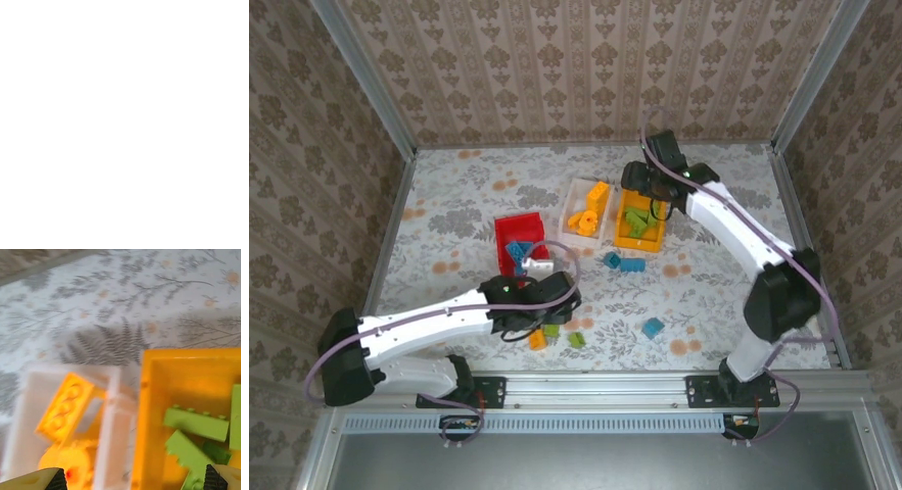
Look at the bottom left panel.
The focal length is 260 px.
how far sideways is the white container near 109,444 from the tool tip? Looks like 21 millimeters to the left.
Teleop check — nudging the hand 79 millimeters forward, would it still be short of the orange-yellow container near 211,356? yes
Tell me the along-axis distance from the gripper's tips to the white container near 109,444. 119 millimeters from the fingertips.
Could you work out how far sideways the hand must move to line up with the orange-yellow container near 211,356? My estimate is 70 millimeters to the right.
